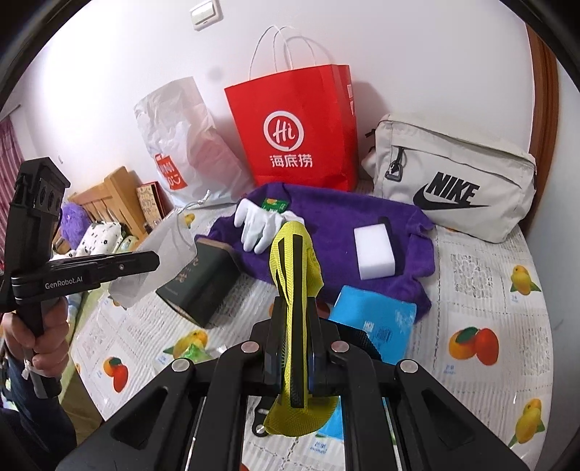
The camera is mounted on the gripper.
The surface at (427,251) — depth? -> 27.6 centimeters
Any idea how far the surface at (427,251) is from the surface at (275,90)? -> 36.5 centimeters
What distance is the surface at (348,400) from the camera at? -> 5.4 centimeters
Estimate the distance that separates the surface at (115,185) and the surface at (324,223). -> 92.0 centimeters
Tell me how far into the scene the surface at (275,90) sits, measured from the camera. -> 32.6 centimeters
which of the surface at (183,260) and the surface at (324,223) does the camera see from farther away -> the surface at (324,223)
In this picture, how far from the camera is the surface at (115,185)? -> 71.5 centimeters
